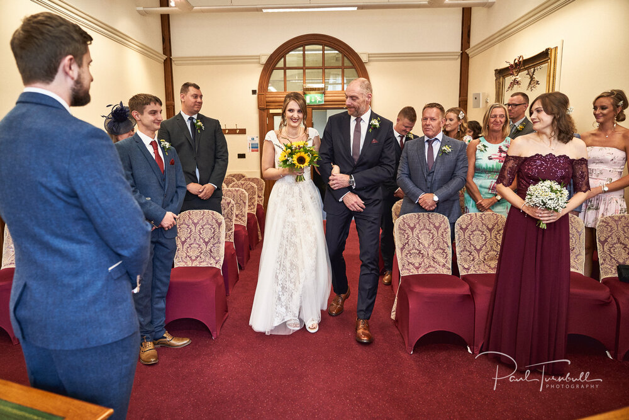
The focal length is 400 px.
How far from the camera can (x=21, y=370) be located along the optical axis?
2971mm

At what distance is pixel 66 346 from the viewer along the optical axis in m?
1.34

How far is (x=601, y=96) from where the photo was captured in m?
3.87

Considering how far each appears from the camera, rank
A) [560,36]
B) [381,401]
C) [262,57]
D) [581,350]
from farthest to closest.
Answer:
1. [262,57]
2. [560,36]
3. [581,350]
4. [381,401]

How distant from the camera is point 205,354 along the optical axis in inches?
125

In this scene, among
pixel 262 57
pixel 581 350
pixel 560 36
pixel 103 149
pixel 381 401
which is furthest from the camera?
pixel 262 57

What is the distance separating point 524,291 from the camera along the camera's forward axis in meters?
2.77

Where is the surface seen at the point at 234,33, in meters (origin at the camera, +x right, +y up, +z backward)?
(-1.83, 4.07, -9.18)

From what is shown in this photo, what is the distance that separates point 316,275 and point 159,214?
1.43 metres

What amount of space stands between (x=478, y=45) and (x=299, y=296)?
24.1ft

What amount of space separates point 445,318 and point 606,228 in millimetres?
1743

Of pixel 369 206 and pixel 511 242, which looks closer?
pixel 511 242

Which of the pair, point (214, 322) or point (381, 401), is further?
point (214, 322)

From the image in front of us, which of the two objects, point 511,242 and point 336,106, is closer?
point 511,242

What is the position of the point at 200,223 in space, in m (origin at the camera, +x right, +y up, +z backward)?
(-1.08, -0.13, -3.76)

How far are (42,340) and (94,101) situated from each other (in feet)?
19.7

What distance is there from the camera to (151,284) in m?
3.12

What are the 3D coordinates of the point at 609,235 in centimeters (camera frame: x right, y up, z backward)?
(261, -22, -352)

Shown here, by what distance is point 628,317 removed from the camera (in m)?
3.03

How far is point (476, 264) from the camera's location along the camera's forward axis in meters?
3.47

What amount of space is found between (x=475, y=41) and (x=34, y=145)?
30.4 feet

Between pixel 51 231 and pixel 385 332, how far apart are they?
2.91m

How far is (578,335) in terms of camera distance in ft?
11.4
